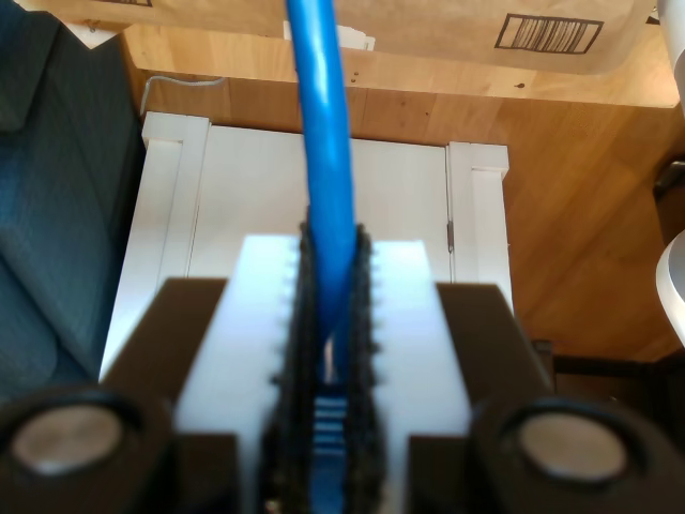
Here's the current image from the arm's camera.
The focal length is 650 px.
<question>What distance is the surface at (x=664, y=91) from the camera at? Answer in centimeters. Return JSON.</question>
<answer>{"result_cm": 75.4}</answer>
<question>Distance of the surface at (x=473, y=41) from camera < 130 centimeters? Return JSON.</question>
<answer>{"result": true}</answer>
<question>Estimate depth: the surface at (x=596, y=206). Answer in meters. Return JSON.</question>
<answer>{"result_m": 2.404}</answer>
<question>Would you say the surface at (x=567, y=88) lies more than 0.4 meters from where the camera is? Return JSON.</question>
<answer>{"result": true}</answer>
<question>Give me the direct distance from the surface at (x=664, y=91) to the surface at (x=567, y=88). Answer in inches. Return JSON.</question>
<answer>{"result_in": 4.7}</answer>
